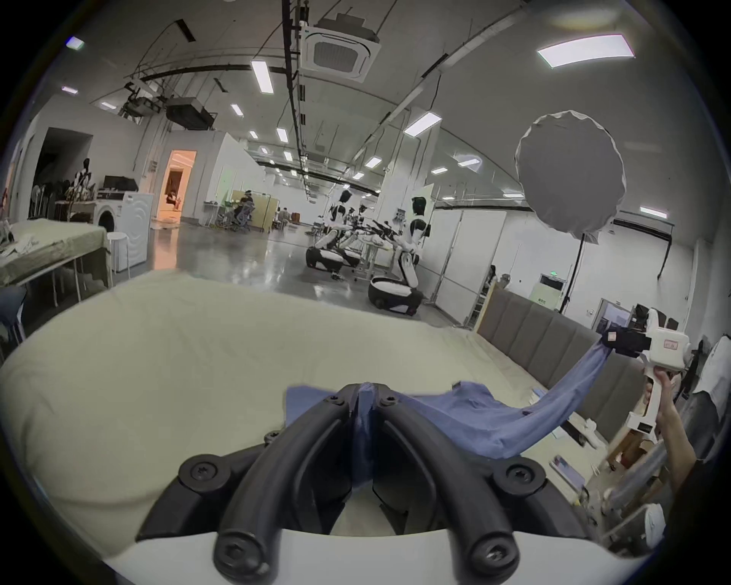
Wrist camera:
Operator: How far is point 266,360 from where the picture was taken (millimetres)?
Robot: Estimated at 524 millimetres.
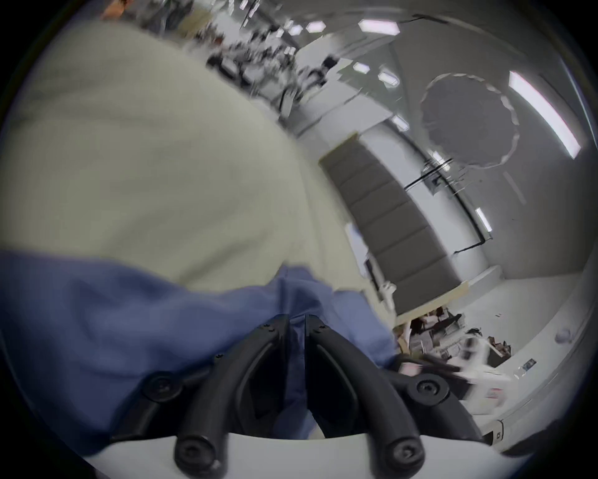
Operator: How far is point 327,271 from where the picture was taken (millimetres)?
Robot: Estimated at 300 millimetres.
